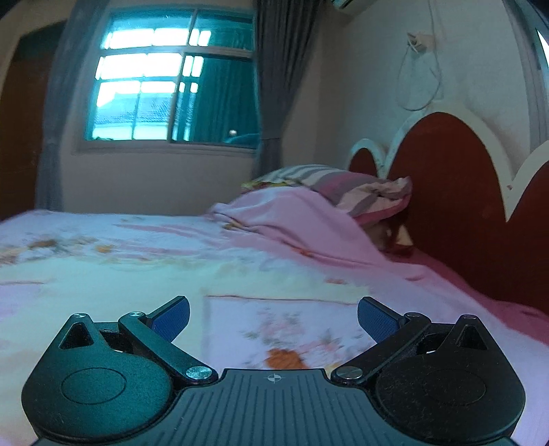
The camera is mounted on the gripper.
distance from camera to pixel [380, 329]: 0.102 metres
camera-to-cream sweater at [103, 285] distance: 0.443 metres
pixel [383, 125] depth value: 1.159 metres
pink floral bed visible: true
